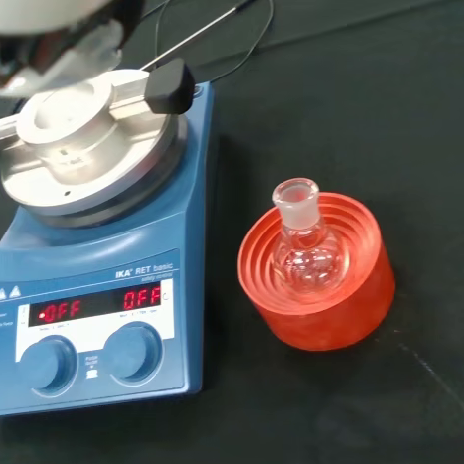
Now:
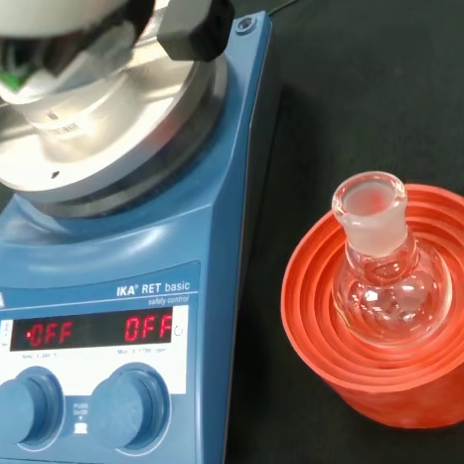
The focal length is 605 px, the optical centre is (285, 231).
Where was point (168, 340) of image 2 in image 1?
[158, 303]
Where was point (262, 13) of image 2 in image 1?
[207, 83]
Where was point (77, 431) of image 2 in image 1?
[89, 376]
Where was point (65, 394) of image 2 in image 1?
[78, 352]
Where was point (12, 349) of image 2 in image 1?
[30, 325]
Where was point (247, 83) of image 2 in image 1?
[201, 131]
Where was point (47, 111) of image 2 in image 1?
[59, 149]
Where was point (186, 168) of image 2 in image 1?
[161, 188]
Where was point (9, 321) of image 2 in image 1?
[26, 305]
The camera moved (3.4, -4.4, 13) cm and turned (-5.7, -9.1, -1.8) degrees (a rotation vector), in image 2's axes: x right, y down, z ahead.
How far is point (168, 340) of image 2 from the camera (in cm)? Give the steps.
In image 1: (158, 303)
Lens distortion: small
Corrected for the turn = (158, 303) rotated by (5.7, 9.1, 1.8) degrees = (255, 239)
Shift in y = 239 - 340 = -101 px
Pixels from centre = 239 - 231 = 8 px
Depth = (focal length * move down - pixels from centre * move ahead) / shift = (605 * (-4.4) - 8 * 13) / (-101) = (-2662 - 104) / (-101) = -2766 / (-101) = 27.4 cm
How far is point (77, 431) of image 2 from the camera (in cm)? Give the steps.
In image 1: (89, 376)
Lens distortion: small
Corrected for the turn = (89, 376) rotated by (5.7, 9.1, 1.8) degrees = (190, 305)
Shift in y = 305 - 431 = -126 px
Pixels from centre = 305 - 231 = 74 px
Depth = (focal length * move down - pixels from centre * move ahead) / shift = (605 * (-4.4) - 74 * 13) / (-126) = (-2662 - 962) / (-126) = -3624 / (-126) = 28.8 cm
